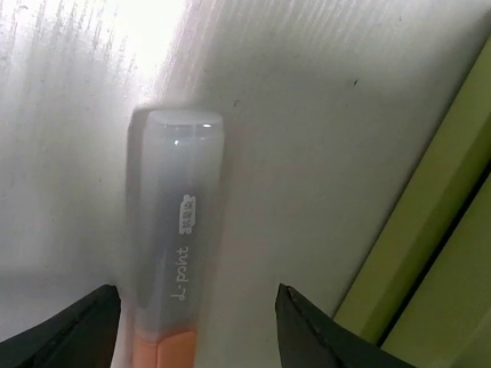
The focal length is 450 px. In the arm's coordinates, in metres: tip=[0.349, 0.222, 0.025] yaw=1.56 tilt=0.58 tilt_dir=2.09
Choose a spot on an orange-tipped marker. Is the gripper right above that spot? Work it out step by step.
Orange-tipped marker: pixel (171, 305)
Where the gripper would land: (195, 292)
Offset right in the image: about -0.009 m
Offset up in the image: about -0.001 m
Image right, in the arm's axes = (cos(yaw), sin(yaw)) = (cos(1.56), sin(1.56)) = (0.011, 1.000)
Image up, in the arm's axes = (-sin(yaw), cos(yaw)) = (-1.000, 0.011)
Move = offset right * image right + offset up * image up = -0.009 * (0.011, 1.000) + (-0.001) * (-1.000, 0.011) = (0.001, -0.009) m
Target = tip + move = (0.349, 0.222) + (0.001, -0.009) = (0.350, 0.213) m
Length of the move = sqrt(0.001^2 + (-0.009)^2) = 0.009 m
Lined up (within 0.02 m)? 0.009 < 0.02, so yes
